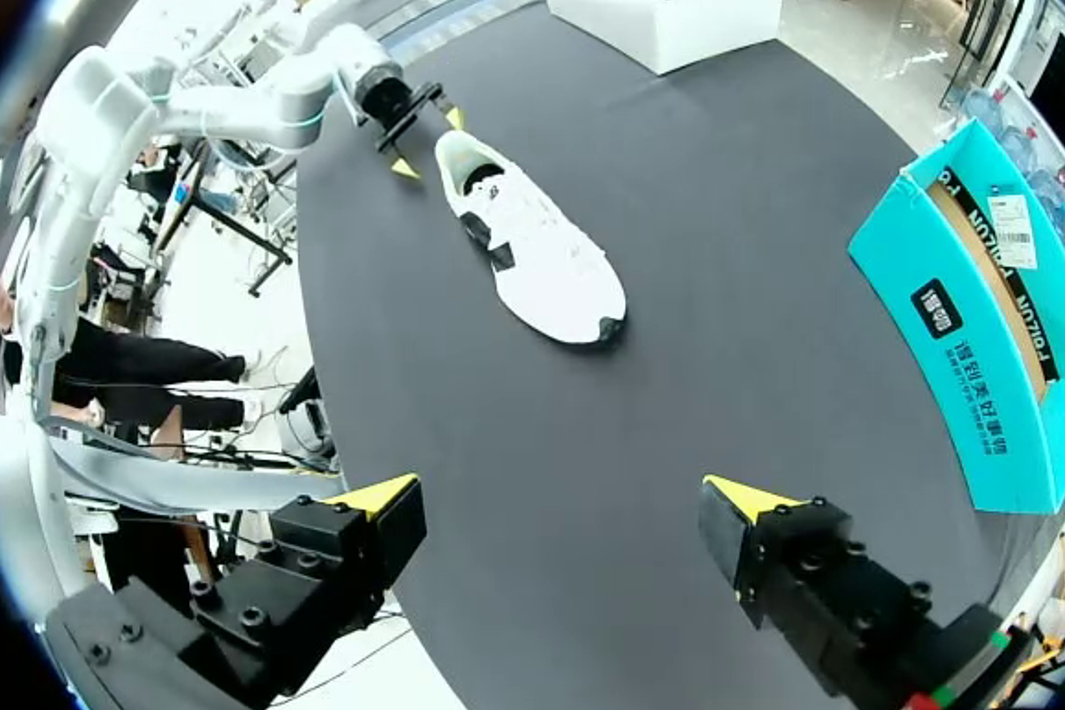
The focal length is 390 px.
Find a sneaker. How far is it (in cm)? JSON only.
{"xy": [558, 284], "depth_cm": 38.4}
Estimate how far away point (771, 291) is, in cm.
37.5
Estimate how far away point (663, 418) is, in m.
0.366
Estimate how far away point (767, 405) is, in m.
0.346
